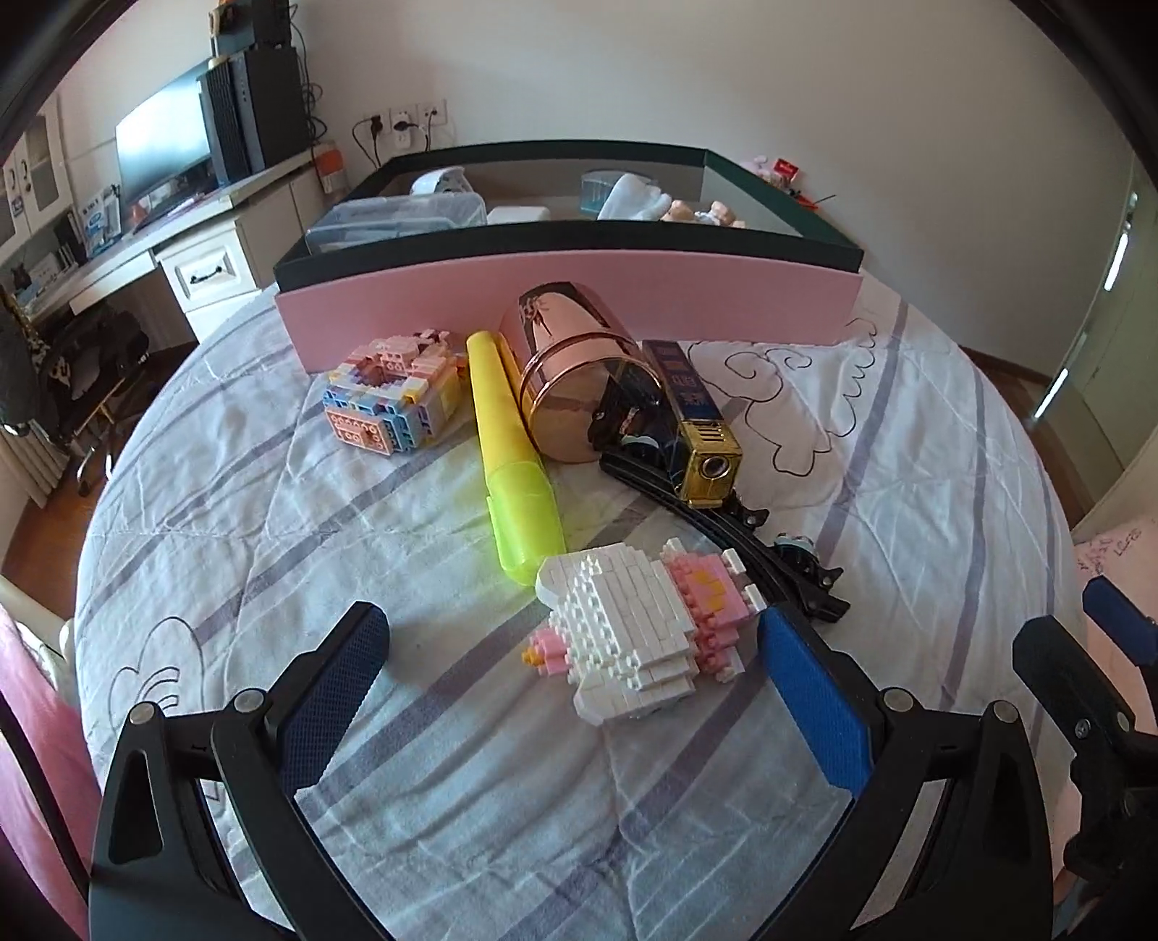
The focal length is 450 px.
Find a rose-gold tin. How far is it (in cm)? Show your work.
Position in the image: (561, 344)
Opposite edges: (517, 402), (627, 335)
Apparent size = sqrt((627 - 517)^2 + (402 - 335)^2) = 129 px
Actual size: about 4.1 cm
Distance = focal length * actual size / apparent size = 450 * 4.1 / 129 = 14.3 cm
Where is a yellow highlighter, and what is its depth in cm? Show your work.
Position in the image: (520, 498)
Opposite edges: (483, 463), (536, 452)
Apparent size = sqrt((536 - 483)^2 + (463 - 452)^2) = 54 px
Actual size: about 1.6 cm
Distance = focal length * actual size / apparent size = 450 * 1.6 / 54 = 13.3 cm
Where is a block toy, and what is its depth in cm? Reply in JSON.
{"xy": [633, 628], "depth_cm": 9.2}
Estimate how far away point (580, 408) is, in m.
0.138
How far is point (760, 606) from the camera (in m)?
0.104
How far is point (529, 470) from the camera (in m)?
0.128
